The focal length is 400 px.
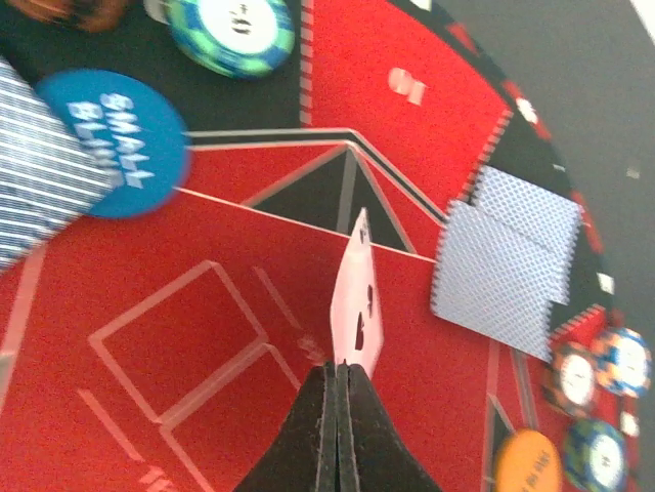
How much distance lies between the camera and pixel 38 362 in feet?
0.382

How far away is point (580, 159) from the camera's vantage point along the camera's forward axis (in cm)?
27.2

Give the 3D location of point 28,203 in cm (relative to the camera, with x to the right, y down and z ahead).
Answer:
(-8.7, -1.3, 11.6)

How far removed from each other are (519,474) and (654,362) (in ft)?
0.556

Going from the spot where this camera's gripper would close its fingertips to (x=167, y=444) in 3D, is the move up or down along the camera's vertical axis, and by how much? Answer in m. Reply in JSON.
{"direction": "down", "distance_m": 0.031}

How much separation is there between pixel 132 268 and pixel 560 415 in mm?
241

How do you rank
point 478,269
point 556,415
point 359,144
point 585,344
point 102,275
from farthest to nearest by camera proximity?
point 585,344
point 556,415
point 478,269
point 359,144
point 102,275

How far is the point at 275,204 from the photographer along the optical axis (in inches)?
6.23

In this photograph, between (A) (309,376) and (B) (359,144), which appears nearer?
(A) (309,376)

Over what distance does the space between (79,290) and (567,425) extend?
0.854 feet

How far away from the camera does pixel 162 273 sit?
0.444ft

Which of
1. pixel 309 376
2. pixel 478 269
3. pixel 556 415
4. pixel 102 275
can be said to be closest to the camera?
pixel 309 376

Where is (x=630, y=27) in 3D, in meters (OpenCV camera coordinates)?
(0.256, -0.183, 0.331)

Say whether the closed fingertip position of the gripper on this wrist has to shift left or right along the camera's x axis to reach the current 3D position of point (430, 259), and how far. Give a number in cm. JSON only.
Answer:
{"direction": "right", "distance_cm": 4.9}

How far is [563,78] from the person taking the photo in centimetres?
27.2

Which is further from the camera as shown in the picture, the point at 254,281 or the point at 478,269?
the point at 478,269

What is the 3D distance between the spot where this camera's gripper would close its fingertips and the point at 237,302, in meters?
0.063

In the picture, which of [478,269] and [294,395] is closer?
[294,395]

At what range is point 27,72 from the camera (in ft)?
0.403

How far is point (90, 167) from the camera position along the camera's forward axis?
122mm

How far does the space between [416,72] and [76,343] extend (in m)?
0.189

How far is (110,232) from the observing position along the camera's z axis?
0.423ft

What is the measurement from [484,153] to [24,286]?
0.216m

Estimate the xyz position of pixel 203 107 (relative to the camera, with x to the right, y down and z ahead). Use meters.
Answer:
(-0.045, -0.052, 0.148)

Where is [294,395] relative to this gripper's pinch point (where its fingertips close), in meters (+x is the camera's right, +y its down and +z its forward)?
(-0.014, 0.023, 0.058)

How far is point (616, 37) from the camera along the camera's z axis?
0.317 meters

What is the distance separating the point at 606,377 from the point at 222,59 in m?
0.277
